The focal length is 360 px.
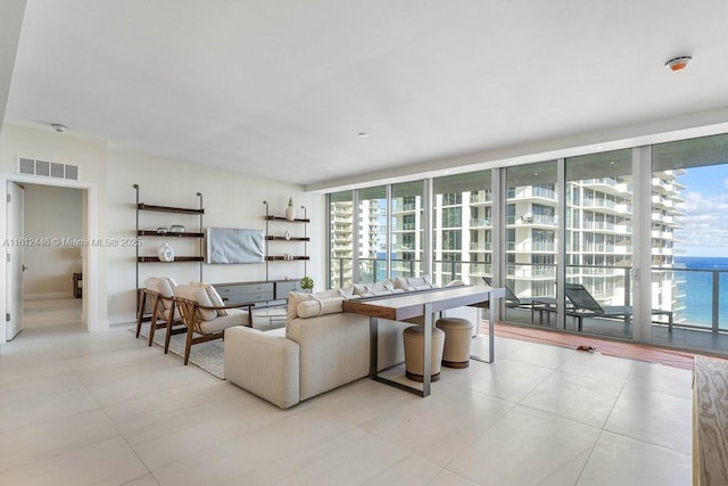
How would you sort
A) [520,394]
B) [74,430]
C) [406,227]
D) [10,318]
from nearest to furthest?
[74,430]
[520,394]
[10,318]
[406,227]

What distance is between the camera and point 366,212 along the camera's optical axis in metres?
8.31

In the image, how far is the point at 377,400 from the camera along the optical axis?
2992 mm

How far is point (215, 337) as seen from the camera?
4004 mm

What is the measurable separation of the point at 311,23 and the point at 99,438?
10.2 ft

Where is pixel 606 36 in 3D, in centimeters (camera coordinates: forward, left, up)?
(257, -172, 146)

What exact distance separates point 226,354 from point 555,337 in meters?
4.34

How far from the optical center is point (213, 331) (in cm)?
398

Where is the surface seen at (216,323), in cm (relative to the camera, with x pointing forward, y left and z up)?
(400, 162, -89)

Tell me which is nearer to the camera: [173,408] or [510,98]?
[173,408]

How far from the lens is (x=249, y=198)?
7512 millimetres

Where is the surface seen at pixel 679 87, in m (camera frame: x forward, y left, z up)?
(3.34, -2.90, 1.43)

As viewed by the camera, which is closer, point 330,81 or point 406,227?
point 330,81

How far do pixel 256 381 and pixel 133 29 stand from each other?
2783 millimetres

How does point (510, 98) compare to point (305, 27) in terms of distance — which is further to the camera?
point (510, 98)

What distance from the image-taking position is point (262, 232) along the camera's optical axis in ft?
25.1

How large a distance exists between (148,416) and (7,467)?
2.51 ft

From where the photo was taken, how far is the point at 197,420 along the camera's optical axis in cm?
264

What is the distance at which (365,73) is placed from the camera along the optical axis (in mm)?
3154

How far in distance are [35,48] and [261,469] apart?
3434mm

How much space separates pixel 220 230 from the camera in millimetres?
6887

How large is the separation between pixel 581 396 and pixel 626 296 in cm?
266

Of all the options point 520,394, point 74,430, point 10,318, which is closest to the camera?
point 74,430
